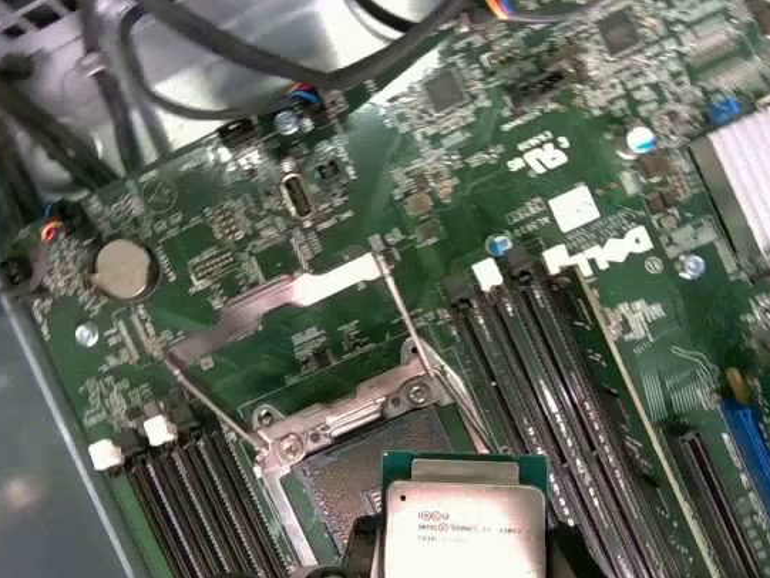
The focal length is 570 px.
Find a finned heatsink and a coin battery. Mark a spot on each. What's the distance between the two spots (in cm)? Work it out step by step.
Finned heatsink: pixel (762, 181), depth ~ 16.9 cm
Coin battery: pixel (120, 269), depth ~ 19.0 cm
Gap in the image plane ~ 20.4 cm
Depth gap = 19.0 - 16.9 = 2.1 cm
Straight-line distance = sqrt(gap in the image plane**2 + depth gap**2) = sqrt(20.4**2 + 2.1**2) = 20.5 cm
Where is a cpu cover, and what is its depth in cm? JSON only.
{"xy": [299, 289], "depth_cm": 19.0}
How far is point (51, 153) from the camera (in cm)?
20.6
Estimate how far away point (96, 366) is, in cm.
19.7
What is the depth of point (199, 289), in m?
0.193
